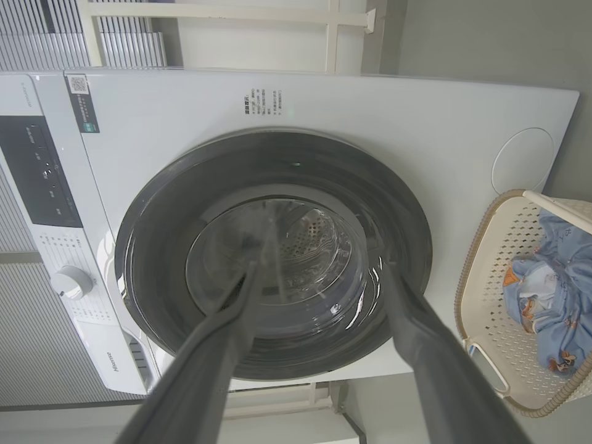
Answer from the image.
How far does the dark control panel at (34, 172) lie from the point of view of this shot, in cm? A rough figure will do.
38 cm or so.
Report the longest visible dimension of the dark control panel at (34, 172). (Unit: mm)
It comes to about 147 mm.
